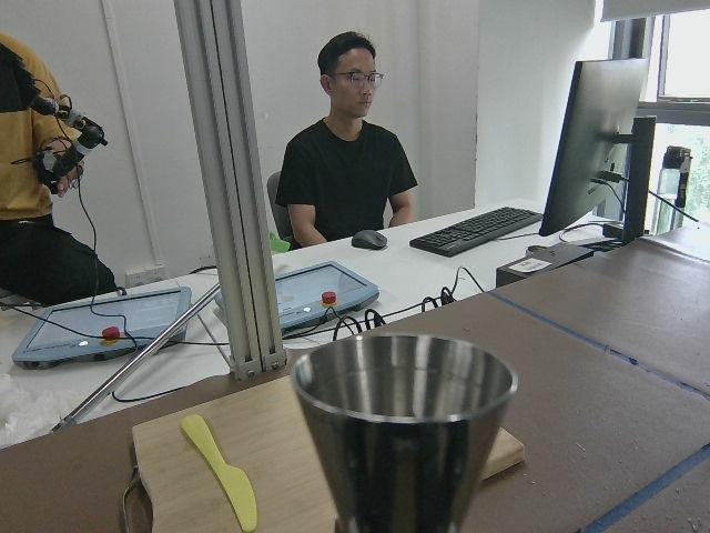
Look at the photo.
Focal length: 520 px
farther from camera (point (518, 29) vs point (74, 323)) ... point (518, 29)
dist point (402, 51) to point (476, 333) ... 2.205 m
point (221, 514) distance from point (314, 284) ... 0.708 m
